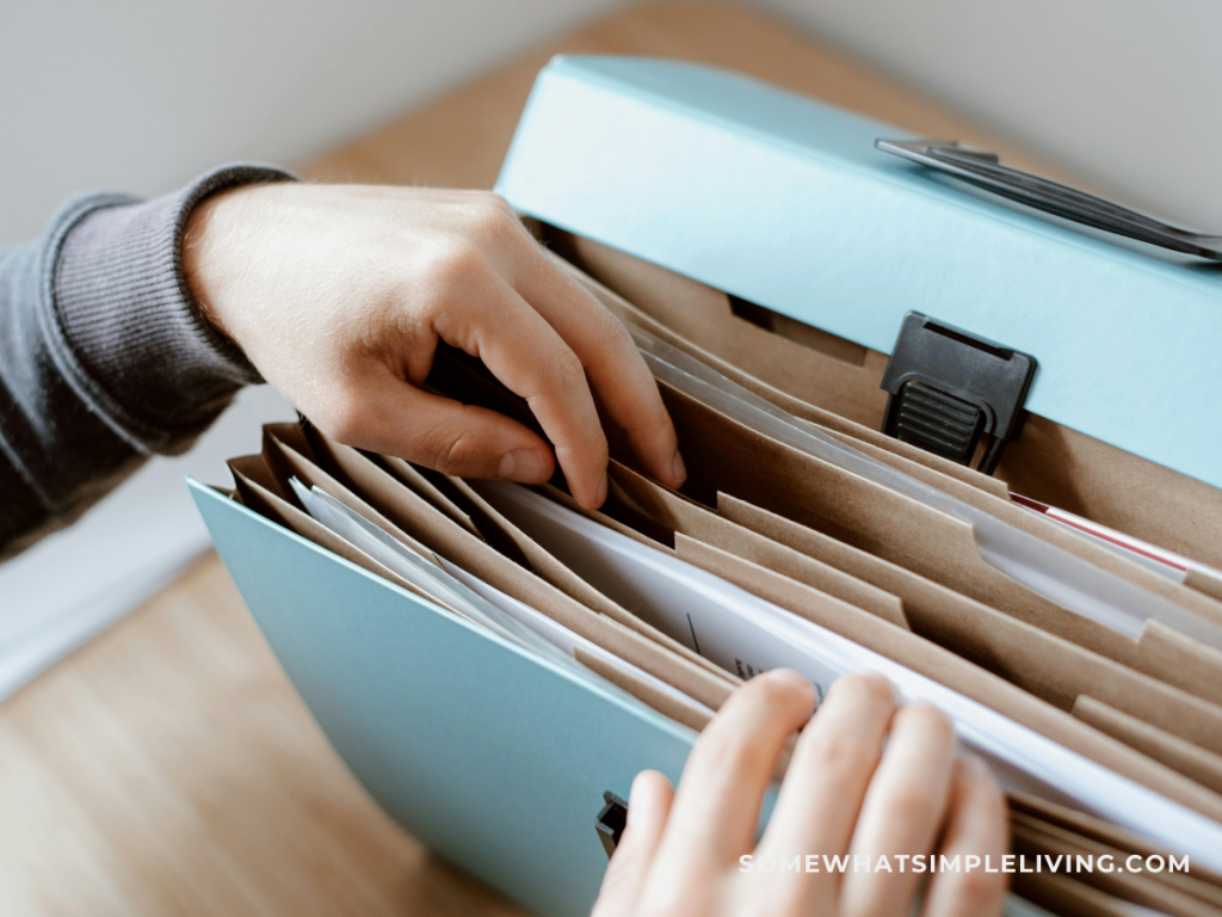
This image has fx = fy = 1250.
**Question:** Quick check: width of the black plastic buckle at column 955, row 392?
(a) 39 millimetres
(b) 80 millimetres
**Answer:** a

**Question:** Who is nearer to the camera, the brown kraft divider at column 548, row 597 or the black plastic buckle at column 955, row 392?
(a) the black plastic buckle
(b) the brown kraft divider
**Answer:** b

